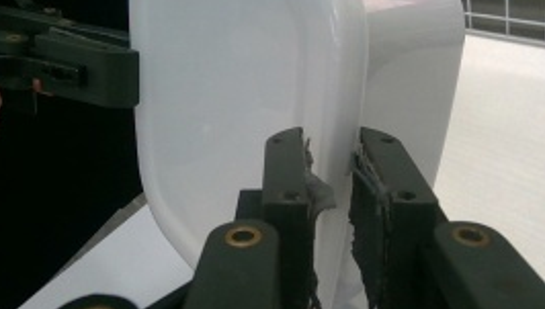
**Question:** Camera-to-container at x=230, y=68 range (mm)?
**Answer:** 146

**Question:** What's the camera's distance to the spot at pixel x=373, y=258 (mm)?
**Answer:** 81

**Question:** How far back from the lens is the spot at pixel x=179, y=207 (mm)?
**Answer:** 197

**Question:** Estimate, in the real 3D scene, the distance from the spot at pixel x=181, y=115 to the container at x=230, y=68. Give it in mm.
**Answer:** 41

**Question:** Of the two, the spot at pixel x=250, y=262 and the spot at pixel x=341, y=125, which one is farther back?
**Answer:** spot at pixel x=341, y=125

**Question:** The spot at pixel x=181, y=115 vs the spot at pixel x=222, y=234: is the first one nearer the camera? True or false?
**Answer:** false

